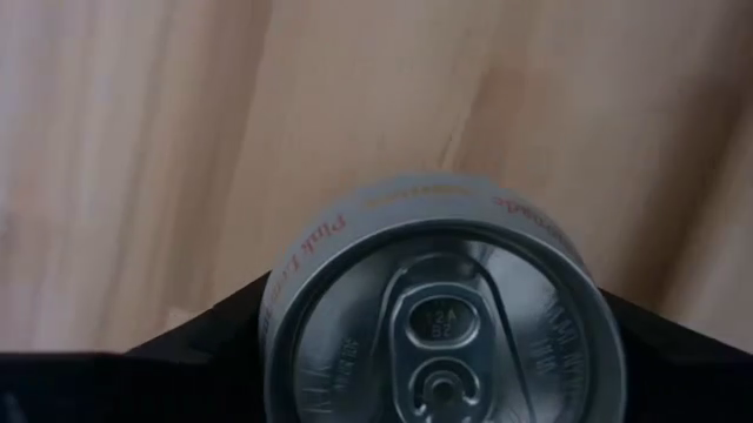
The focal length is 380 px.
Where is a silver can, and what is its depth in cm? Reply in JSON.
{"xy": [438, 322], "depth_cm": 6.5}
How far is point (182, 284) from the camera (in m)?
0.21
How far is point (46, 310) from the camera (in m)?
0.21
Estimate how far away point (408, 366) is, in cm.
6.5
